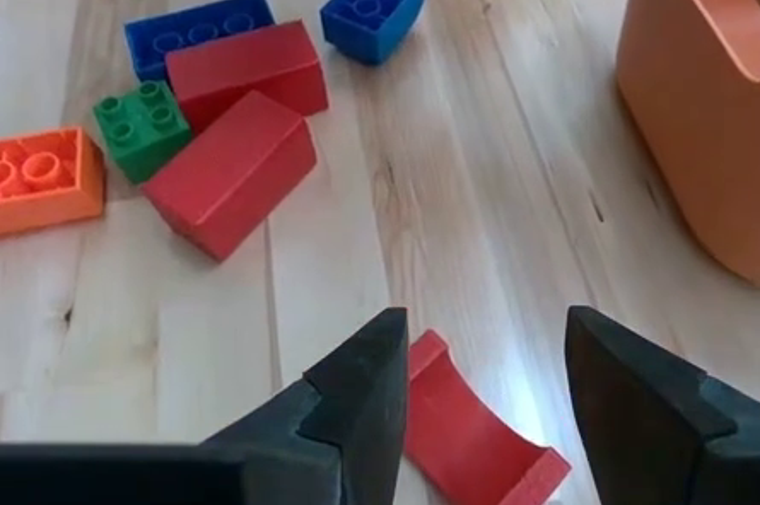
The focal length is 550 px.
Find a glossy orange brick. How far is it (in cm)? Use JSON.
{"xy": [0, 186], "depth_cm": 20.6}
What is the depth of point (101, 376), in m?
0.20
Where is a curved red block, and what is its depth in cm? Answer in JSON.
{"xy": [497, 475], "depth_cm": 17.2}
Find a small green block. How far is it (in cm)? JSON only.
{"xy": [140, 118], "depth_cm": 22.8}
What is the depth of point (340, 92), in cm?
26.3
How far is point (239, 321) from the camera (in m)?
0.21
